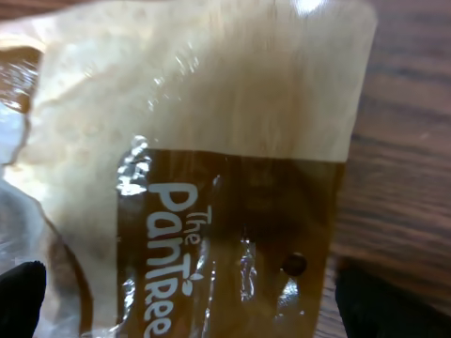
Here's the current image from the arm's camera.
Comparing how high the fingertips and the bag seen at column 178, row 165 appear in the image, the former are lower.
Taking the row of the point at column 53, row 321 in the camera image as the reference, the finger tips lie above it.
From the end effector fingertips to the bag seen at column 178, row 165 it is 0.04m.
